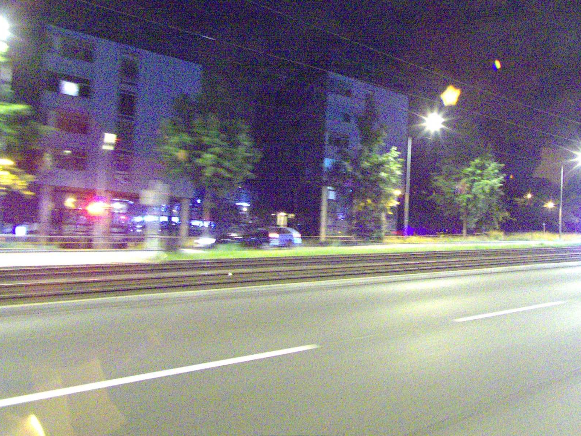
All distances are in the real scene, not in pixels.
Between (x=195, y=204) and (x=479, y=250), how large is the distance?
4330cm

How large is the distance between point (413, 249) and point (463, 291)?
12086mm

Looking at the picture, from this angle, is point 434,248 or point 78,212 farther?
point 78,212

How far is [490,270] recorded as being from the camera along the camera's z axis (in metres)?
10.7

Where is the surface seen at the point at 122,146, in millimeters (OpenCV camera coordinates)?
(-16682, -6815, 36208)

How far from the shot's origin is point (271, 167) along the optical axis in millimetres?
61328

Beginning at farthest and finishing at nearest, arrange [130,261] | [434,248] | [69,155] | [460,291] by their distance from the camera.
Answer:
[69,155]
[434,248]
[130,261]
[460,291]

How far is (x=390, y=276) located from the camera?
29.7 feet

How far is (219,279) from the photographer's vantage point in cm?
805

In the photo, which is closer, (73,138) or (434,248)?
(434,248)

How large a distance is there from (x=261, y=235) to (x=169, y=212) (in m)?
28.3

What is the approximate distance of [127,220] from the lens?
42036 mm

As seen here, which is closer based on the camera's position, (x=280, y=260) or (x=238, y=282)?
(x=238, y=282)

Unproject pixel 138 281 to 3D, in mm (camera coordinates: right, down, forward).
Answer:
(-3542, 1436, 8459)

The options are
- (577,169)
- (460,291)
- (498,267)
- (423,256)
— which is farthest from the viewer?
(577,169)

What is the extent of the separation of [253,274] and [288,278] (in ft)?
5.64

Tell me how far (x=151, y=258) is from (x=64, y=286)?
5.87 meters

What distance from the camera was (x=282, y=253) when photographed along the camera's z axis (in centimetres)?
1529

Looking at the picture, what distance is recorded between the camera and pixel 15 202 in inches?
1478

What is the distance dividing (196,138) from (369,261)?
60.3 ft

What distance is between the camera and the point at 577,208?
72.1 meters

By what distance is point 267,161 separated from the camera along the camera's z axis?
6431 cm

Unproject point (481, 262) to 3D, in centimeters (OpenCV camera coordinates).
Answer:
(692, 155, 1273)
